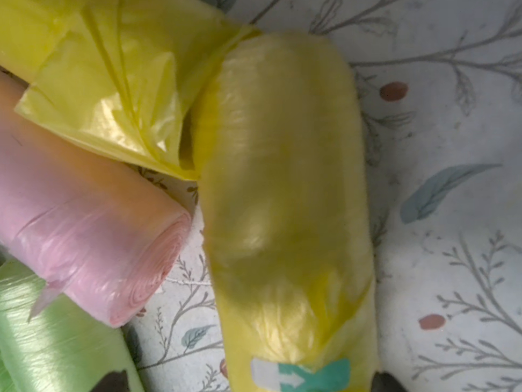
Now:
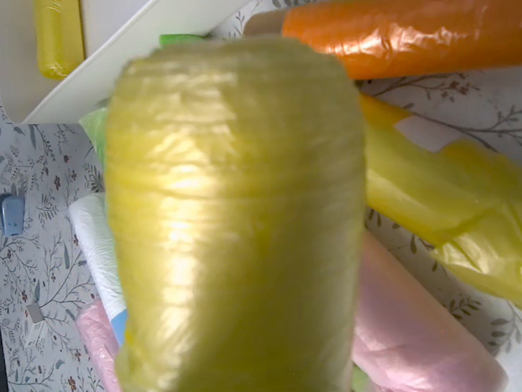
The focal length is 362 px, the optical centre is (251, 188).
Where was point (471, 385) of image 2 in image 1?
[116, 240]
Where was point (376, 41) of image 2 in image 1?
out of view
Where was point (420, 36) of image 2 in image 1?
out of view
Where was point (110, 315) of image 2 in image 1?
out of view
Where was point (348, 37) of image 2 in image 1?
out of view
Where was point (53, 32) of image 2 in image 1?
out of view
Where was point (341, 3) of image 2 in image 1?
out of view
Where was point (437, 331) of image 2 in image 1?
[80, 187]
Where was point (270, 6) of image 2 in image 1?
out of view
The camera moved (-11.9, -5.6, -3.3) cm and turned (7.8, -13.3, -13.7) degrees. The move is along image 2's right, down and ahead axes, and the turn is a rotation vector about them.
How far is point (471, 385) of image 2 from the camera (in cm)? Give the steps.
In image 1: (116, 240)
Lens distortion: small, but non-square pixels can throw off triangulation
Estimated depth ≈ 15.8 cm
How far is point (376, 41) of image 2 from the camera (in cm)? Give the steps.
In image 1: out of view, so can't triangulate
Estimated depth ≈ 17.8 cm
